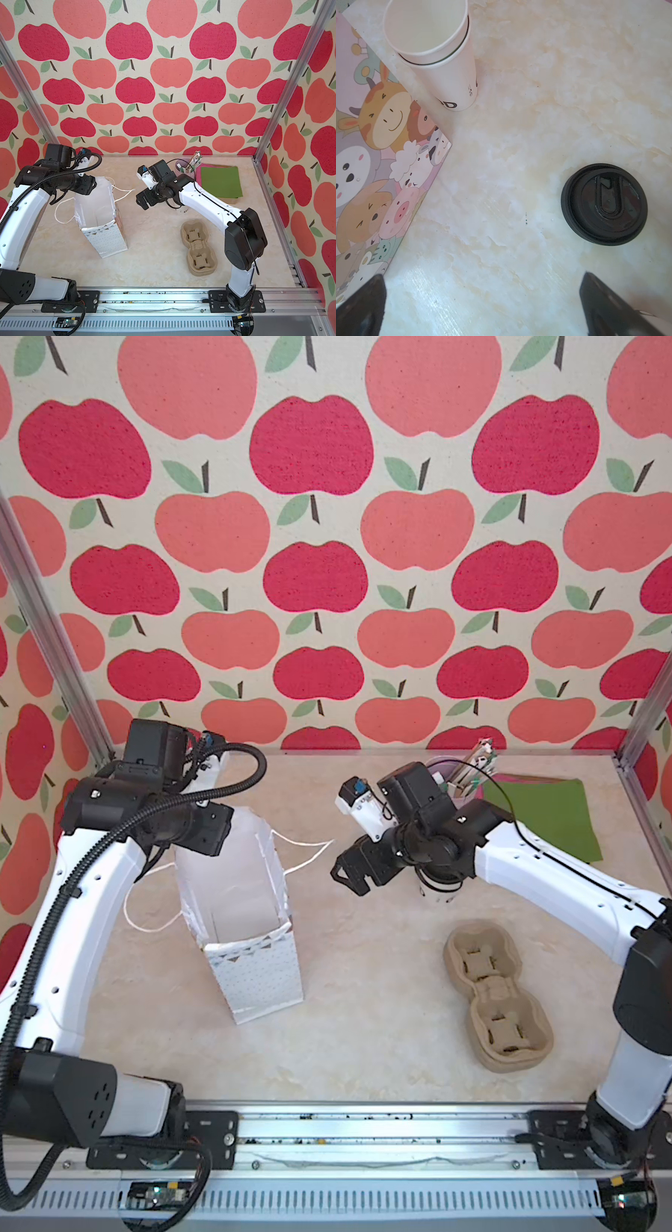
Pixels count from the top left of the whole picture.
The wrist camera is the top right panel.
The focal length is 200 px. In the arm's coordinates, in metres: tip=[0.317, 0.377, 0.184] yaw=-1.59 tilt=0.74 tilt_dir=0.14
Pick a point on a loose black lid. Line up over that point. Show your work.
Loose black lid: at (604, 204)
Where the gripper would land: (500, 251)
Offset right in the picture ≈ 0.120 m
Offset up in the picture ≈ 0.052 m
Picture right, in the arm's axes = (cos(yaw), sin(yaw)) = (cos(-1.59), sin(-1.59)) = (-0.019, -1.000)
Picture up, in the arm's axes = (-sin(yaw), cos(yaw)) = (1.000, -0.019)
Move = offset right × picture right + offset up × picture up = 0.120 × (-0.019, -1.000) + 0.052 × (1.000, -0.019) = (0.050, -0.121) m
New position = tip + move = (0.317, 0.377) + (0.050, -0.121) = (0.367, 0.256) m
Length of the move = √(0.050² + (-0.121)²) = 0.131 m
Already lined up (within 0.02 m)? 0.131 ≥ 0.02, so no
